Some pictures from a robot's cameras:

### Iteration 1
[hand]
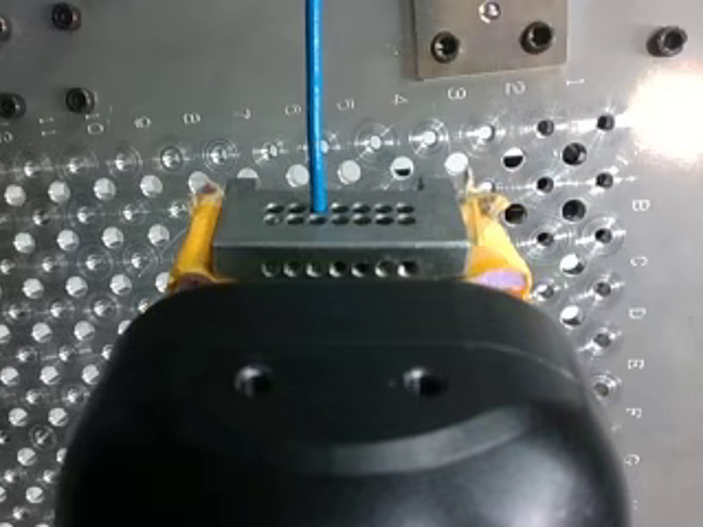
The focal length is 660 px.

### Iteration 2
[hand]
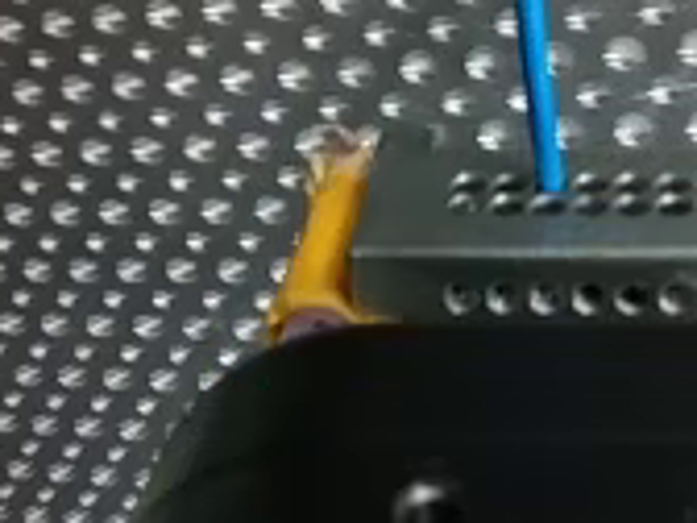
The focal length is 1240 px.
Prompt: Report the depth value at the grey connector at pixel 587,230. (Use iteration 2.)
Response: approximately 11.7 centimeters

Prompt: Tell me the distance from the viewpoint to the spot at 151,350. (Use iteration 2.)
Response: approximately 43.9 centimeters

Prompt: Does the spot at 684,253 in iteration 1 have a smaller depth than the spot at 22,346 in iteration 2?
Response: yes

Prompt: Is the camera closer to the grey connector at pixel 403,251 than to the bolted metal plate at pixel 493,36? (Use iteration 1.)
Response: yes

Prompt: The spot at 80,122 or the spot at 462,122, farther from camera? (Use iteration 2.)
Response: the spot at 80,122

